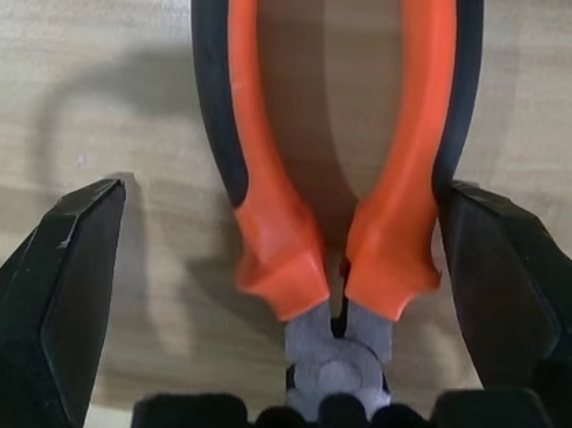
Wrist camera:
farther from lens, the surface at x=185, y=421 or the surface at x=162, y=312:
surface at x=162, y=312
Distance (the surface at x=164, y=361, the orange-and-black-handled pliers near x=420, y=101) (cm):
8.5
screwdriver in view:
N
